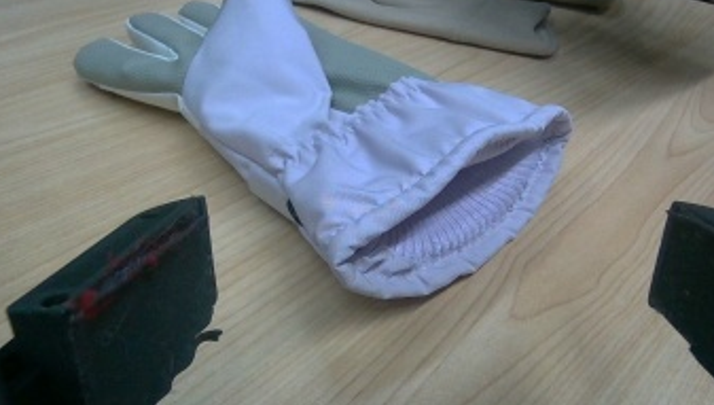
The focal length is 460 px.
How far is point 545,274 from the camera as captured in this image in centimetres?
15.6

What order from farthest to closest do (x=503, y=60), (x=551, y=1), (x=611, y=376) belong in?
(x=551, y=1) → (x=503, y=60) → (x=611, y=376)

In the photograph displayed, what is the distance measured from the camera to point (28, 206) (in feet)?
0.626

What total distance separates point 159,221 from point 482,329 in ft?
0.336

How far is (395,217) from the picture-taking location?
129 mm

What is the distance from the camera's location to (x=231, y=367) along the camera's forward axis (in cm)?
13.6

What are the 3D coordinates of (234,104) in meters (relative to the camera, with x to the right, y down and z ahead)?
(-0.049, -0.039, 0.188)

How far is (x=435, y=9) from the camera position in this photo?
32.7 cm

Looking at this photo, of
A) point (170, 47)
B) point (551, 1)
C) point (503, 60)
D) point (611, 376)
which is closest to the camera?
point (611, 376)

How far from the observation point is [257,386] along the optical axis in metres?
0.131

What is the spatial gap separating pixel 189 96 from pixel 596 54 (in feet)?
0.811

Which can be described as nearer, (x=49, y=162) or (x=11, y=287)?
(x=11, y=287)

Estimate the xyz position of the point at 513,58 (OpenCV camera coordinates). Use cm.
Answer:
(9.9, -9.1, 28.3)

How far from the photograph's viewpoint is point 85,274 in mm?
63

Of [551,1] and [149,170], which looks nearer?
[149,170]

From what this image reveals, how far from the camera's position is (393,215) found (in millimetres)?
129

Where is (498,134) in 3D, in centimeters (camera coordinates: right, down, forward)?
(4.5, -2.2, 14.3)

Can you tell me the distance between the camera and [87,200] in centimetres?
19.3

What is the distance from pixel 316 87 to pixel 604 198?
0.422 ft

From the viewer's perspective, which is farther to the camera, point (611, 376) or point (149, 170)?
point (149, 170)

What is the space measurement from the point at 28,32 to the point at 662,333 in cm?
39.5

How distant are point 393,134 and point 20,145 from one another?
0.588 feet

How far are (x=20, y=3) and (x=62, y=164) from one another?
0.239m
